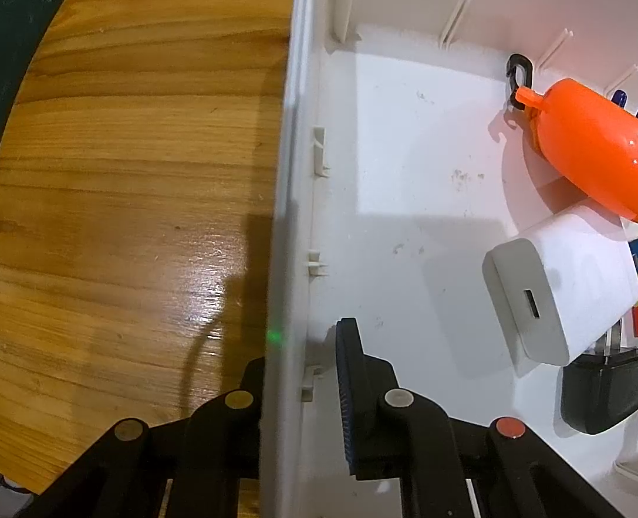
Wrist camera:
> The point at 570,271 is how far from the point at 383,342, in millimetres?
My estimate is 76 mm.
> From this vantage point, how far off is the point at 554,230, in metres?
Depth: 0.111 m.
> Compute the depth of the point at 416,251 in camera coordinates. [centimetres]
Close to 13.6 cm.
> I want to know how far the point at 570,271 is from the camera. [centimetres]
The camera is 10.8 cm from the point at 570,271.
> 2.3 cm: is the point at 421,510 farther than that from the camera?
yes
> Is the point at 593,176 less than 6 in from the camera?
yes
